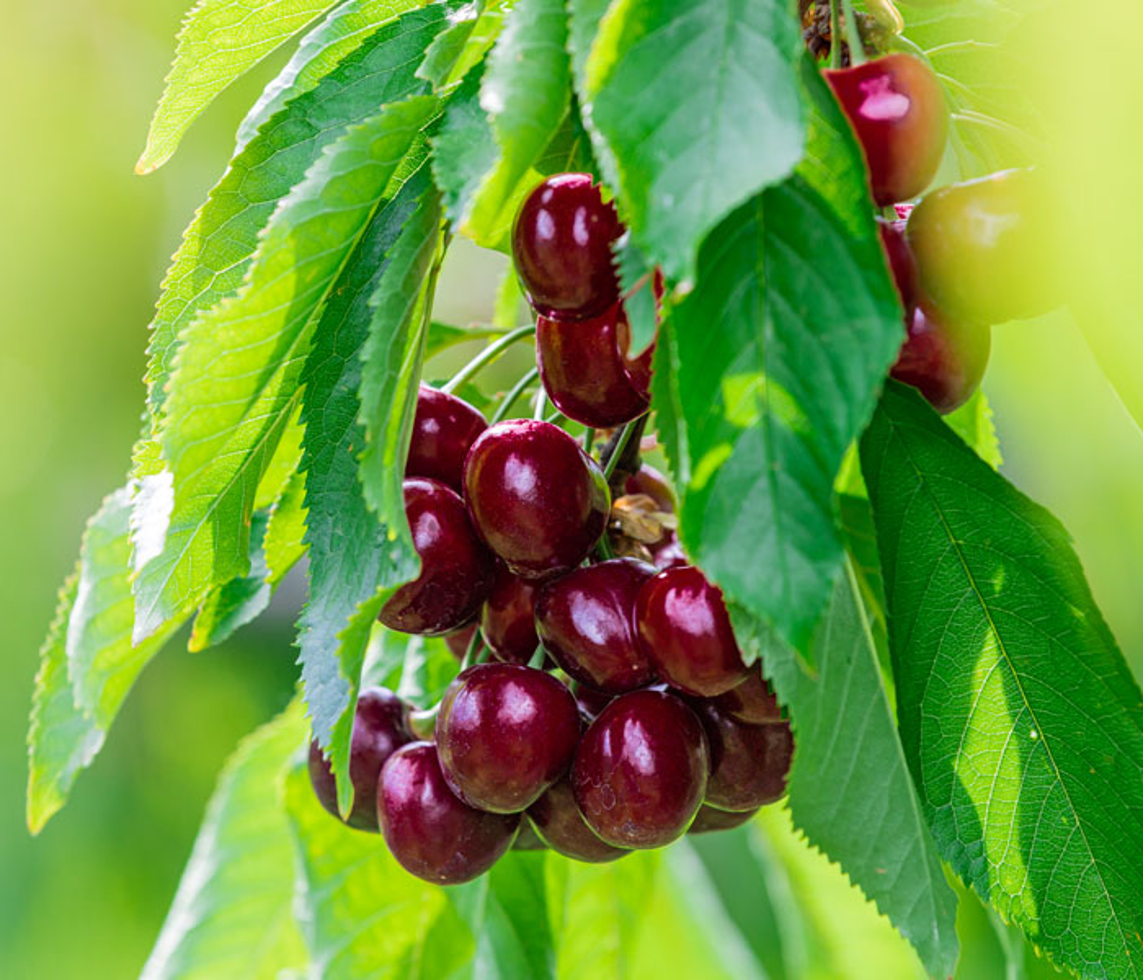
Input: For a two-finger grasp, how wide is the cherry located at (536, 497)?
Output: 0.025 m.
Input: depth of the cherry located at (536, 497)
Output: 0.302 m.
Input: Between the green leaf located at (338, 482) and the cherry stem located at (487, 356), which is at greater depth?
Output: The cherry stem.
